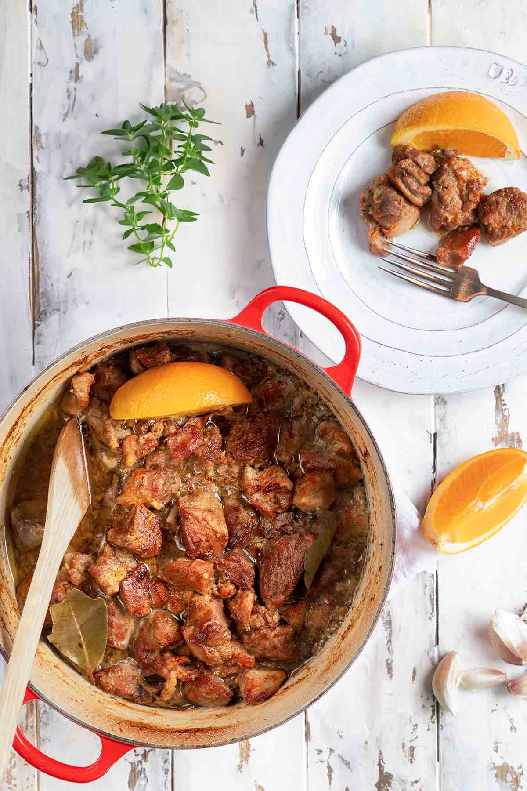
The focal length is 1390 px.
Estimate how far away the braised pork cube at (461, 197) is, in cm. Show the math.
Opposite edges: (450, 151), (450, 232)
Actual size ~ 5.4 cm
Apparent size = 232 - 151 = 81 px
Depth = focal length * actual size / apparent size = 1390 * 5.4 / 81 = 92.7 cm
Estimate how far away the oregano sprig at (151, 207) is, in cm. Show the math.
Opposite edges: (214, 121), (123, 233)
Actual size ~ 9.6 cm
Apparent size = sqrt((214 - 123)**2 + (233 - 121)**2) = 144 px
Depth = focal length * actual size / apparent size = 1390 * 9.6 / 144 = 92.7 cm
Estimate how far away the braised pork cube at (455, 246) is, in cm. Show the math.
Opposite edges: (435, 258), (480, 238)
Actual size ~ 3.3 cm
Apparent size = sqrt((480 - 435)**2 + (258 - 238)**2) = 49 px
Depth = focal length * actual size / apparent size = 1390 * 3.3 / 49 = 93.6 cm
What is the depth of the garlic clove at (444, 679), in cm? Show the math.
Opposite edges: (452, 651), (444, 710)
Actual size ~ 4.0 cm
Apparent size = sqrt((452 - 444)**2 + (710 - 651)**2) = 60 px
Depth = focal length * actual size / apparent size = 1390 * 4.0 / 60 = 92.7 cm
